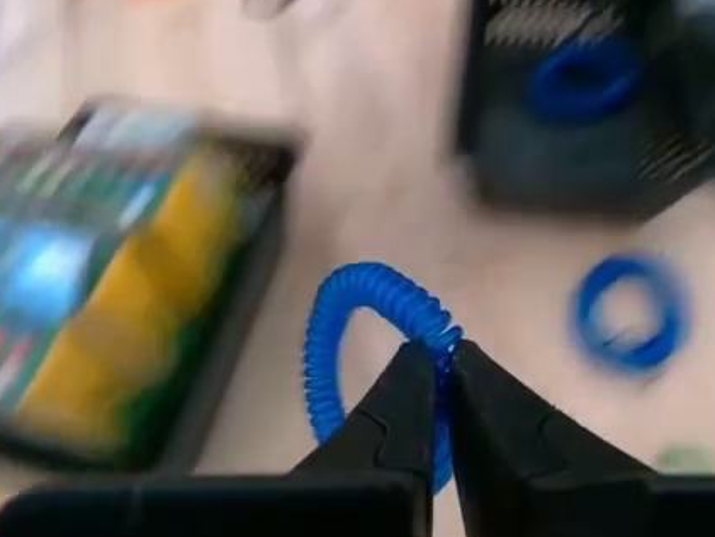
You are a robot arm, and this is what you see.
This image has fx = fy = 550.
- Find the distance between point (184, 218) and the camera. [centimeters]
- Approx. 18.4 centimetres
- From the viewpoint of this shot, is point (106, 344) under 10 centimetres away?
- No
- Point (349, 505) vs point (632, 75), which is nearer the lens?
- Point (349, 505)
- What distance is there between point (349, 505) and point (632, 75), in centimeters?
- Approx. 33.1 centimetres
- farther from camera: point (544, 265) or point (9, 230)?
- Point (544, 265)
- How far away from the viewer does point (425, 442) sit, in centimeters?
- Approx. 6.7 centimetres
